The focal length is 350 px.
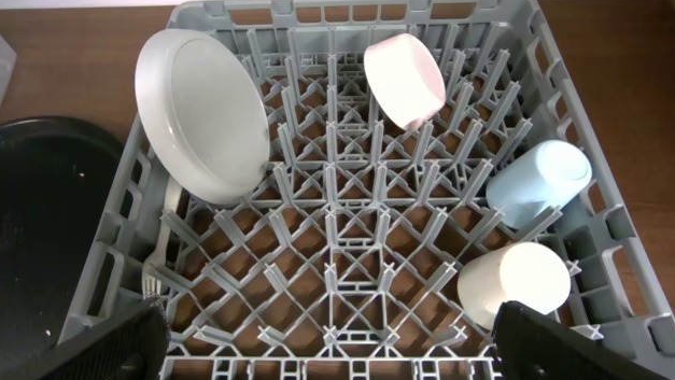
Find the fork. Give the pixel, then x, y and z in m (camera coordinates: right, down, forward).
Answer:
[160,250], at (-0.197, 0.067, 0.385)

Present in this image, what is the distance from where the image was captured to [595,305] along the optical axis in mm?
346

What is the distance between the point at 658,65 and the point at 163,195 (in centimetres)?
72.8

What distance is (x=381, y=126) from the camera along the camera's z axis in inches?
14.98

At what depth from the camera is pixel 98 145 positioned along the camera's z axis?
0.488 metres

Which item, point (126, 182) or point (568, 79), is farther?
point (568, 79)

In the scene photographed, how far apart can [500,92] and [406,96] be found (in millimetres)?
188

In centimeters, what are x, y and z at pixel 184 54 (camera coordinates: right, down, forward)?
(-14.1, -12.5, 31.8)

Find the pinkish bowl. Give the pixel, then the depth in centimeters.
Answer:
(403, 80), 39.7 centimeters

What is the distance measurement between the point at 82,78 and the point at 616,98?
824mm

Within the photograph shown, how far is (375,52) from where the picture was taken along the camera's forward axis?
0.411 meters

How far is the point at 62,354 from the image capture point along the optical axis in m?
0.061

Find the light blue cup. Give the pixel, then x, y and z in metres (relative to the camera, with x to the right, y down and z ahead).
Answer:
[537,182], at (0.194, -0.007, 0.339)

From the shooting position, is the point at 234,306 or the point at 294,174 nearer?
the point at 234,306

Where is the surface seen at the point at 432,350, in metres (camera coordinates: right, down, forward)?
(0.093, 0.157, 0.342)

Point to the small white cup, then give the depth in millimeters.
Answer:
(519, 282), 285 millimeters

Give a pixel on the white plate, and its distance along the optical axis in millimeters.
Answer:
[200,113], 325 millimeters

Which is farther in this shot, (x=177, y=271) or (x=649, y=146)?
(x=649, y=146)

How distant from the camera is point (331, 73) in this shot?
0.488m

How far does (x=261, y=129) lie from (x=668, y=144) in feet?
1.737

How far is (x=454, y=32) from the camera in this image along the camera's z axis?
461 millimetres

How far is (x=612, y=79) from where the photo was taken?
0.519 meters
